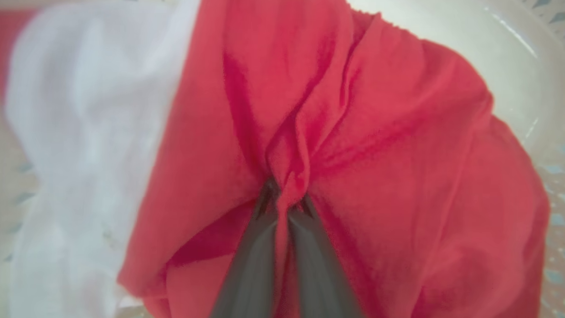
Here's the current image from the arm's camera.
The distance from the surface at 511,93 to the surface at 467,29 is 4.5 centimeters.
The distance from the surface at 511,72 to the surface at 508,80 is 0.5 centimeters.
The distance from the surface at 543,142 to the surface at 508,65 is 4.6 centimeters.
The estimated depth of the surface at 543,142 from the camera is 11.4 centimeters.
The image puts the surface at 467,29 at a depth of 12.2 centimeters.
